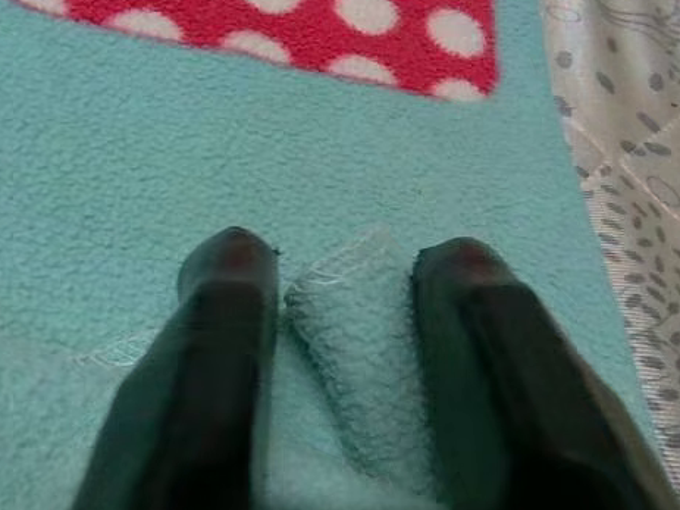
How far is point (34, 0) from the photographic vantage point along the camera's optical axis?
129 millimetres

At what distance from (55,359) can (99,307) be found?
1.1cm

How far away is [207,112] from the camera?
12.7cm

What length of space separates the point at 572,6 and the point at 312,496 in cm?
18.5

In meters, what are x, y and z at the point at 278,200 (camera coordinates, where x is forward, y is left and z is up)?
(0.119, 0.012, 0.011)

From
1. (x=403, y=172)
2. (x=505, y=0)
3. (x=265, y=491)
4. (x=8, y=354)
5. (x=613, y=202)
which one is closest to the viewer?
(x=265, y=491)

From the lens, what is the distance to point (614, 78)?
18.8 cm

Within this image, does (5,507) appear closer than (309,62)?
Yes

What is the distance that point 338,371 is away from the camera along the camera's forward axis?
3.82 inches

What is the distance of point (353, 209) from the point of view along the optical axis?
0.406 ft

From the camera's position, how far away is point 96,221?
0.104 meters

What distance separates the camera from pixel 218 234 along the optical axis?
0.108 metres

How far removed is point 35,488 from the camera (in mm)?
75

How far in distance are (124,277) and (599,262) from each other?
0.346ft

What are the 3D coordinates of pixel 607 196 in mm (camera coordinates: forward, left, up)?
(159, -68, 15)

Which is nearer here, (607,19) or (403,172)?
(403,172)

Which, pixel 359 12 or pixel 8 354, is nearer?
pixel 8 354

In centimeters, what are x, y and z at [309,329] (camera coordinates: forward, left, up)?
(10.3, 0.5, -1.3)

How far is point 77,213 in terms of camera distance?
0.341ft

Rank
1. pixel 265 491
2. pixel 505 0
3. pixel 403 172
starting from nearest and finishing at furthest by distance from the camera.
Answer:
pixel 265 491
pixel 403 172
pixel 505 0

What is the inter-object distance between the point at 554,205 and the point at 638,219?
2.7cm

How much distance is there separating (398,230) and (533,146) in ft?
0.178

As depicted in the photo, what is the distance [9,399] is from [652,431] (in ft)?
0.382
